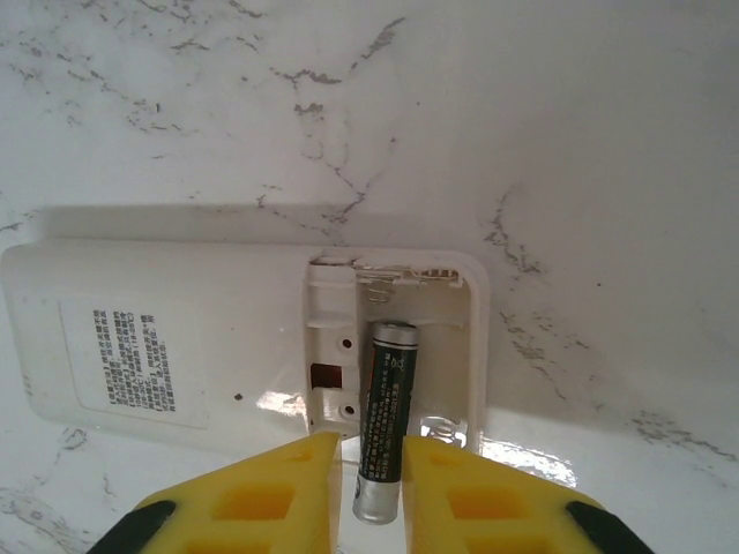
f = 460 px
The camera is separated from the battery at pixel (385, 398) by 0.10 meters.
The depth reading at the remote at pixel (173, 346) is 0.11 meters.
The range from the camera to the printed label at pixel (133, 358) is 0.11 meters.
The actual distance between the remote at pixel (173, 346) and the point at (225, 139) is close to 0.05 meters.
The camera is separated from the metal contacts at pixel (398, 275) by 0.09 meters.
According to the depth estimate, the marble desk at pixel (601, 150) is 0.09 meters from the camera.
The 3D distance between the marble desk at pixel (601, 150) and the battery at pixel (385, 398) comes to 0.07 meters.
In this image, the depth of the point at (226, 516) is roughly 0.07 meters.
